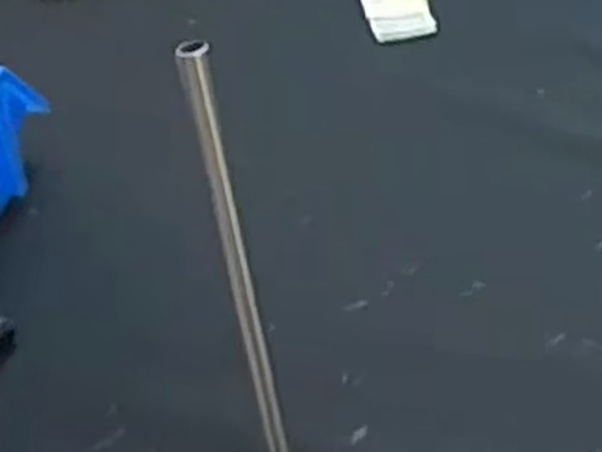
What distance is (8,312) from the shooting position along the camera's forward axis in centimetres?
50.7

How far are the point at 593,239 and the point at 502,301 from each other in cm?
6.6

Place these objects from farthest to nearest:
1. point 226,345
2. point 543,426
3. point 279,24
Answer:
point 279,24 → point 226,345 → point 543,426

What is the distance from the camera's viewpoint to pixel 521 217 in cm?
53.3

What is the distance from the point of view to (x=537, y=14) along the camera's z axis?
0.711m

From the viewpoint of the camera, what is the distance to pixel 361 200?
1.830 ft

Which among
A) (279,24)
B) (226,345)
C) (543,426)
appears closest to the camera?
(543,426)

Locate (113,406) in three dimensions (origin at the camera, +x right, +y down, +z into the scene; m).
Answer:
(-0.083, 0.079, 0.459)

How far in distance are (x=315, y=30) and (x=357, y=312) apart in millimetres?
298

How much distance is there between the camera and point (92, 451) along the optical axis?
0.440 metres

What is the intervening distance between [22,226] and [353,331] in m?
0.204

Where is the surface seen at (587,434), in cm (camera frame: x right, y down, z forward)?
(11.7, 8.5, 42.0)

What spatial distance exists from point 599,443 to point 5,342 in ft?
0.888

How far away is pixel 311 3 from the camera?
2.479 feet

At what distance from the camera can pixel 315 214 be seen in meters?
0.546

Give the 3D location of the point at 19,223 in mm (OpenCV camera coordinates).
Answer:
(-155, -1, 570)

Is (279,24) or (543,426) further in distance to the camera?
(279,24)

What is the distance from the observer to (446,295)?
491 millimetres

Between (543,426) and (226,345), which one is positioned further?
(226,345)

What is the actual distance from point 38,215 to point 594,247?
299mm

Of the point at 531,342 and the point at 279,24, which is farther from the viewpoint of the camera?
the point at 279,24

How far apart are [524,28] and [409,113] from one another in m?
0.124

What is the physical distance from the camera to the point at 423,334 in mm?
475
